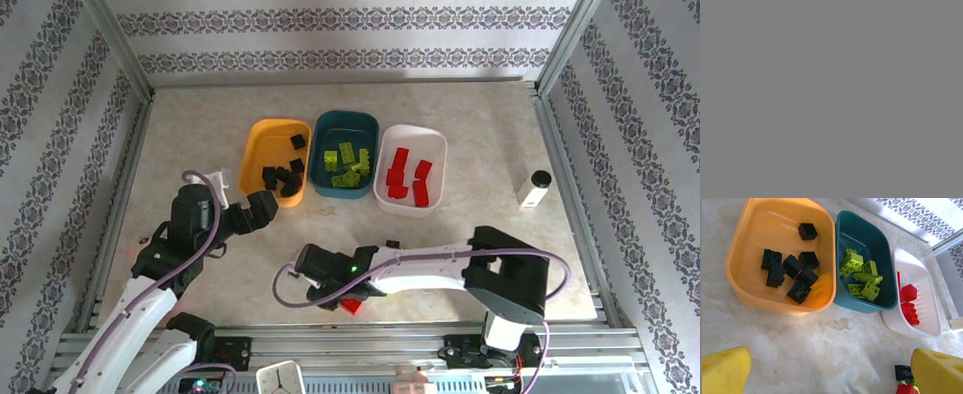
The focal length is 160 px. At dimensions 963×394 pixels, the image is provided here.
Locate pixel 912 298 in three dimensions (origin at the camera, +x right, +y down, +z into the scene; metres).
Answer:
(0.241, 0.004, 0.462)

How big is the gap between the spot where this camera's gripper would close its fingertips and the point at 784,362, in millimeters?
186

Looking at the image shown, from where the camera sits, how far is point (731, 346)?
224 mm

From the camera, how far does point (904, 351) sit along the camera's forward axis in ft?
1.317

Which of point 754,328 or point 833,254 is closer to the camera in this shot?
point 754,328

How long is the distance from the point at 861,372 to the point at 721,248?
341 mm

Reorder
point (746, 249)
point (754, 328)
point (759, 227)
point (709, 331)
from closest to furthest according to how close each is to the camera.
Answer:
point (709, 331)
point (754, 328)
point (746, 249)
point (759, 227)

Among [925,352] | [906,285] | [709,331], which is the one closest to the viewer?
[925,352]

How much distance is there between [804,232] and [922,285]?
387mm

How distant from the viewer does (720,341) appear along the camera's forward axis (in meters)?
0.220

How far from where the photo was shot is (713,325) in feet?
0.728

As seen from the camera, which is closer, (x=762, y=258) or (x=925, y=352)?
(x=925, y=352)

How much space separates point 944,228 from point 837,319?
0.729 meters

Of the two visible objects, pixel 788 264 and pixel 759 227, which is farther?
pixel 759 227

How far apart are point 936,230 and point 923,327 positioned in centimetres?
53.5

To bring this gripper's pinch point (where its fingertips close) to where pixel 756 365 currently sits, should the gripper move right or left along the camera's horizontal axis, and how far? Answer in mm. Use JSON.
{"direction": "left", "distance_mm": 108}

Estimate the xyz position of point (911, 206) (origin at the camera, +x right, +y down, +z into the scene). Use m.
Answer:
(0.310, -0.345, 0.605)

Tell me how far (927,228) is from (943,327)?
0.447 m

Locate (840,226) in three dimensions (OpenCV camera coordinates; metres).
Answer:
(0.028, -0.184, 0.415)

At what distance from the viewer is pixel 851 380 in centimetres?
29.8

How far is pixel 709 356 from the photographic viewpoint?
0.077m

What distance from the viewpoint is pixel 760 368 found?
0.232 metres

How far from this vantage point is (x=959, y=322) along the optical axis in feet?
1.811

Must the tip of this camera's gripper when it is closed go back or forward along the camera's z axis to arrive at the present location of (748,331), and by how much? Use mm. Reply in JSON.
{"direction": "forward", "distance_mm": 148}

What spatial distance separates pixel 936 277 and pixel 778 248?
26.15 inches

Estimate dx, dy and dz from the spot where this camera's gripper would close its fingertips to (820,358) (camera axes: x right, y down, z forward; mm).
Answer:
(-18, 73, 190)

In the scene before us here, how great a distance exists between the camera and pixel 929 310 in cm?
44.9
